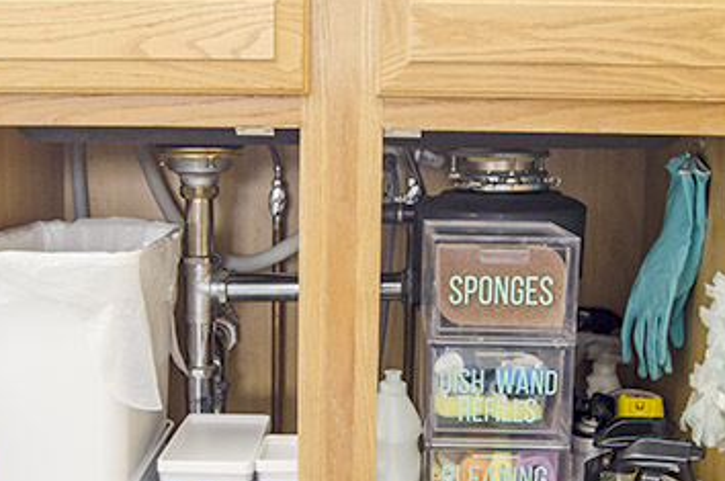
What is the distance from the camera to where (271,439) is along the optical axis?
4.15ft

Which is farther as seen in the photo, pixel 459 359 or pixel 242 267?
pixel 242 267

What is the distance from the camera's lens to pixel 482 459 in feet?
3.77

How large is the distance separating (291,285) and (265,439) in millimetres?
236

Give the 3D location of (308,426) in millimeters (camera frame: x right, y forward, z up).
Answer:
(-61, 1056, -209)

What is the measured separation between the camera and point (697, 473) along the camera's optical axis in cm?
132

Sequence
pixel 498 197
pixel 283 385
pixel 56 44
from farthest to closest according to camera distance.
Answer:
1. pixel 283 385
2. pixel 498 197
3. pixel 56 44

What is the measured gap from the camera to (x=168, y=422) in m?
1.38

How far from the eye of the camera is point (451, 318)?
1146mm

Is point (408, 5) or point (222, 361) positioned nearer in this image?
point (408, 5)

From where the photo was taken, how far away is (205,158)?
1.35 metres

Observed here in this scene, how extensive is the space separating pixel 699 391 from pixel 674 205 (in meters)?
0.24

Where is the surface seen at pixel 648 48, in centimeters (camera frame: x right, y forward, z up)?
(30, 104, 20)

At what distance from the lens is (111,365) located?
3.59 ft

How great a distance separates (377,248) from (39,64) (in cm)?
41

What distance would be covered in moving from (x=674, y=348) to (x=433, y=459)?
0.43m

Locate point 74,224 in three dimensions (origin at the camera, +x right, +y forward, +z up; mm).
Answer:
(-417, 1372, 23)

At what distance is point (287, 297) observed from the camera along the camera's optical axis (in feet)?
4.54

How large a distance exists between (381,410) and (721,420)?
40cm

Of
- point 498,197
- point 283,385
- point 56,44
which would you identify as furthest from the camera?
point 283,385

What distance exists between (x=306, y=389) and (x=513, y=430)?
27 centimetres

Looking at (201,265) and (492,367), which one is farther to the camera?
(201,265)

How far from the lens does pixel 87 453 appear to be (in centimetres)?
111
